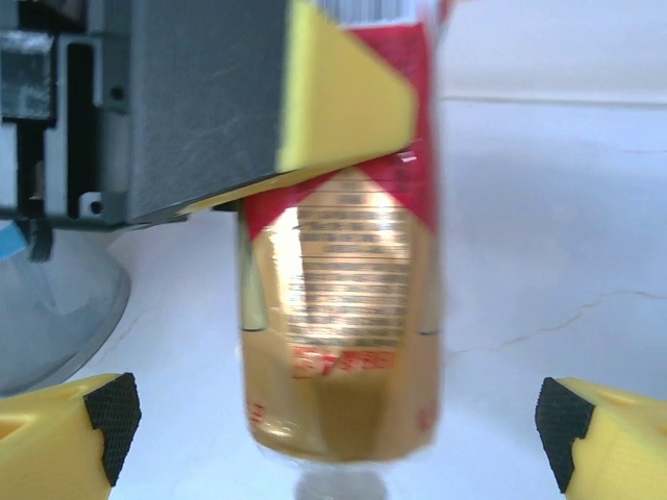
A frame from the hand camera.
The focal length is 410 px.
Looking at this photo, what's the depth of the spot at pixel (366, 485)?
Depth: 0.290 m.
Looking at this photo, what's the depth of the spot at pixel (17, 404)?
Depth: 0.074 m.
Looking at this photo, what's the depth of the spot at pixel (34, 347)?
Depth: 0.447 m.
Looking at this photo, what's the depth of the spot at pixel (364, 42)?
Depth: 0.102 m.
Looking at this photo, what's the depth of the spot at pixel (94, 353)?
Depth: 0.491 m.
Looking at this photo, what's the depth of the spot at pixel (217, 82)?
Depth: 0.084 m.
